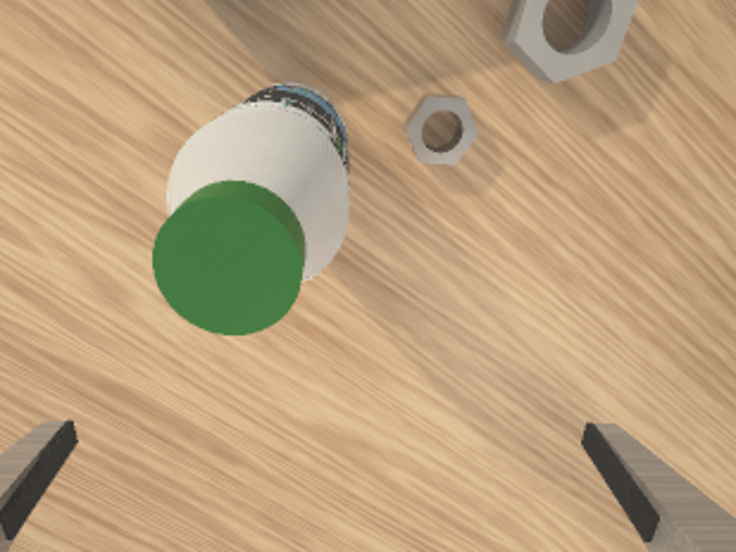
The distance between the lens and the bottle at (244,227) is 4.1 inches.
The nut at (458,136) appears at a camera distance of 9.2 inches.
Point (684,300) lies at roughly 10.9 inches from the camera.
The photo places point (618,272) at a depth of 10.6 inches.
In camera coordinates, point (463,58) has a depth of 9.1 inches.
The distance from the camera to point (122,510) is 12.6 inches.
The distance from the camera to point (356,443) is 12.0 inches.
